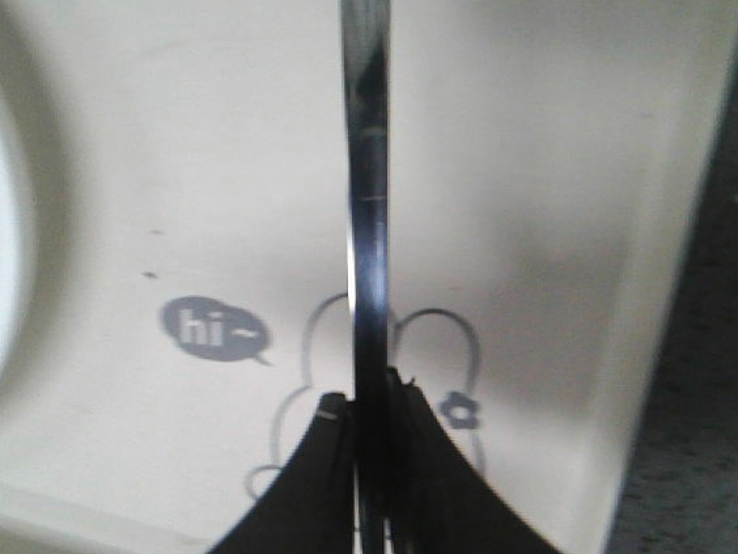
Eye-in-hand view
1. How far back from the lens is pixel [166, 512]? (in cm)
Somewhere near 19.7cm.
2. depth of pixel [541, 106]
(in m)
About 0.163m from the camera.
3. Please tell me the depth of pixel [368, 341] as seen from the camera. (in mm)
Pixel [368, 341] sits about 102mm away.
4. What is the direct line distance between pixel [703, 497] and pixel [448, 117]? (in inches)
approx 4.9in
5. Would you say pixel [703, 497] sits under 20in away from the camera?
Yes
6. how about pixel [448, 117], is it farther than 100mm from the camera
Yes
